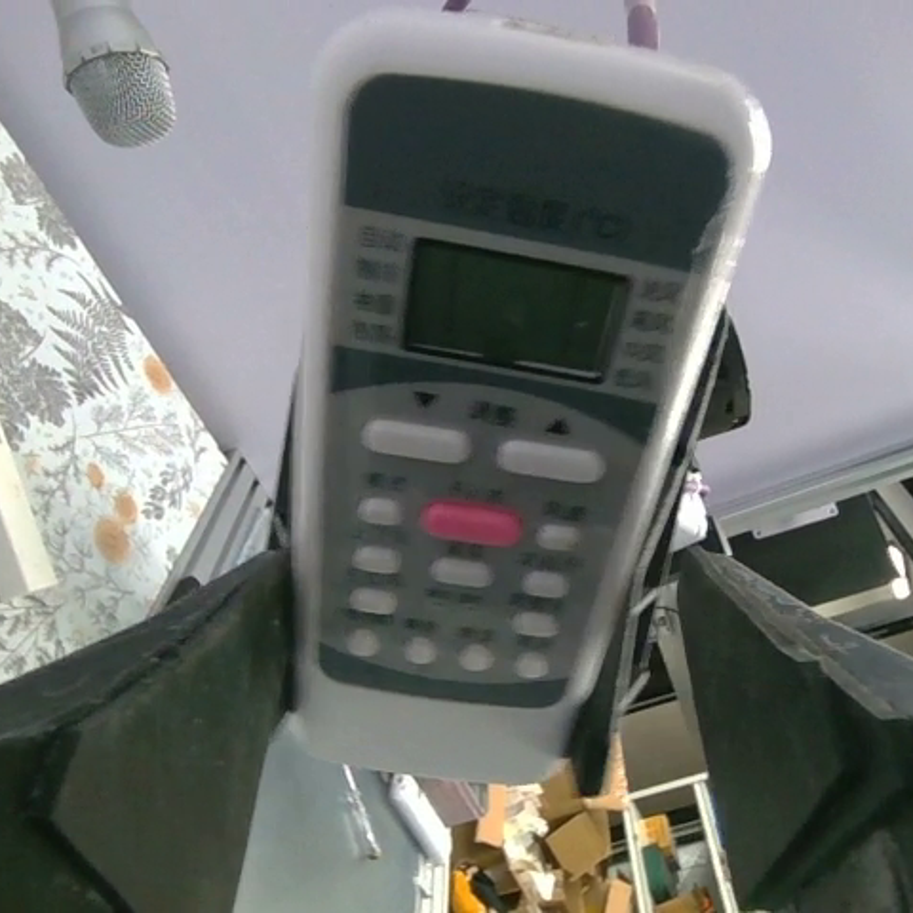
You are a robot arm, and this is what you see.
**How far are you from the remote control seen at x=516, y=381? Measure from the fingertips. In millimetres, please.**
48 mm.

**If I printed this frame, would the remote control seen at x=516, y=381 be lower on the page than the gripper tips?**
No.

